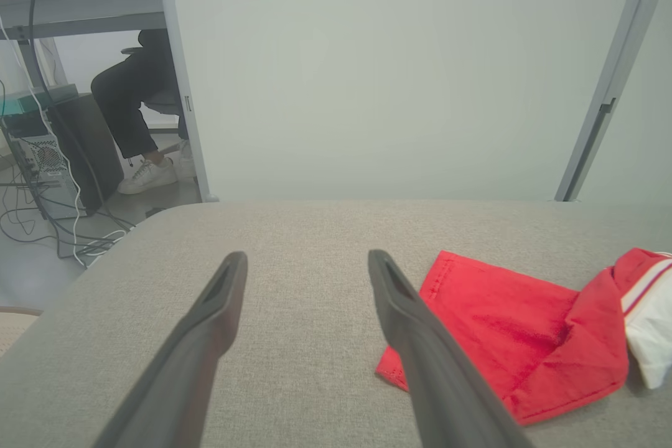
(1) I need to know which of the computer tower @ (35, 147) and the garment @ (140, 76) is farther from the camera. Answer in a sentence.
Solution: In terms of distance to the camera, between the computer tower @ (35, 147) and the garment @ (140, 76) the larger belongs to the garment.
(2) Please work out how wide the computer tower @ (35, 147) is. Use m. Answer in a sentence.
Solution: The real-world width of the computer tower @ (35, 147) is close to 0.41 metres.
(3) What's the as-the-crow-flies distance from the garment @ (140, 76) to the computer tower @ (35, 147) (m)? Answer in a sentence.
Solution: The vector from the garment @ (140, 76) to the computer tower @ (35, 147) has a length of 0.54 metres.
